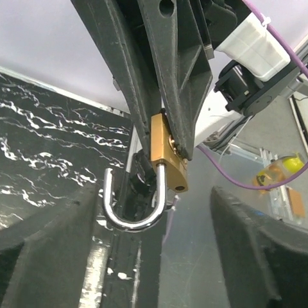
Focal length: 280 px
- From where the camera stands, is the point at x=219, y=117 or the point at x=264, y=143 closer?
- the point at x=219, y=117
- depth from camera for the point at x=212, y=240
In inches, please.
- about 28.7in
- What's the length of the vector from the point at x=49, y=131 to the point at x=144, y=124 (inches)?
- about 24.3in
